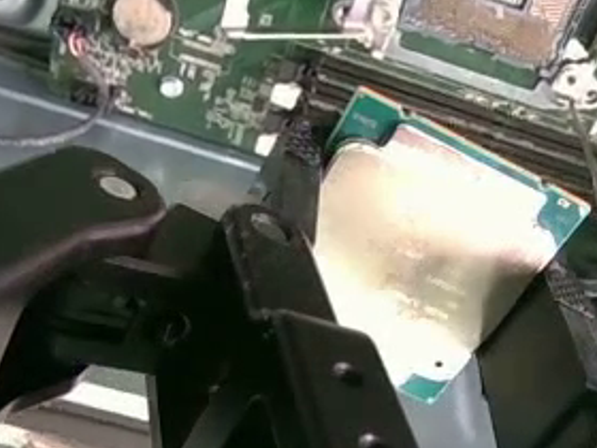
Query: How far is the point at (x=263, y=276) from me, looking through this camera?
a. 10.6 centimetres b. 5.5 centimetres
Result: a
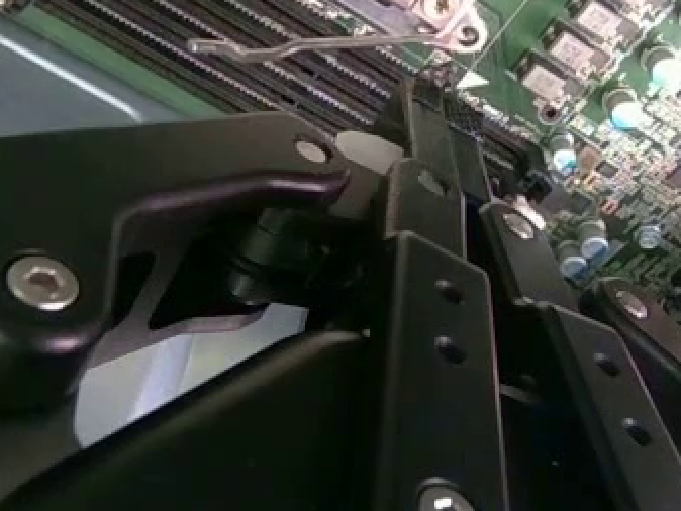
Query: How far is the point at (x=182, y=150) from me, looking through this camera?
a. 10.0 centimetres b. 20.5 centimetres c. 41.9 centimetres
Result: a
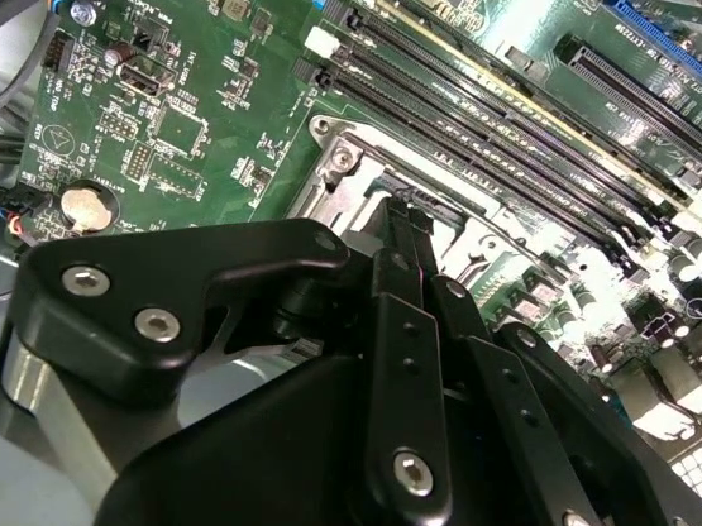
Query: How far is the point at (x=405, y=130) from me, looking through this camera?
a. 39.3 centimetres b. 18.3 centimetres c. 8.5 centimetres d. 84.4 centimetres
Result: b
